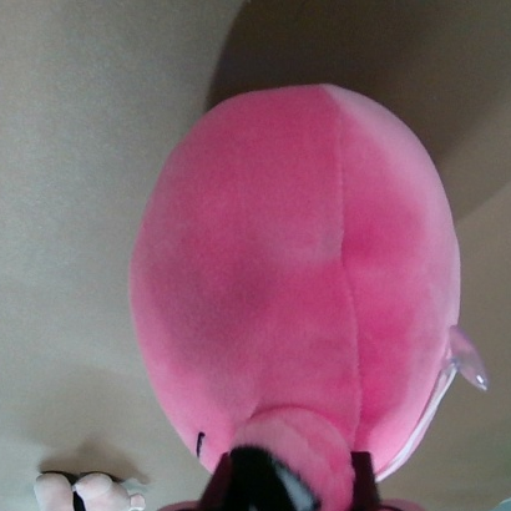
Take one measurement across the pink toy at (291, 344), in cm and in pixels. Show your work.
Real span: about 11.0 cm
Edge pixels: (149, 375), (458, 310)
Apparent span = sqrt((458 - 149)^2 + (375 - 310)^2) = 316 px
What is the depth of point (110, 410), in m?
0.478
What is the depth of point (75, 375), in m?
0.417
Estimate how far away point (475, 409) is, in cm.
51.3
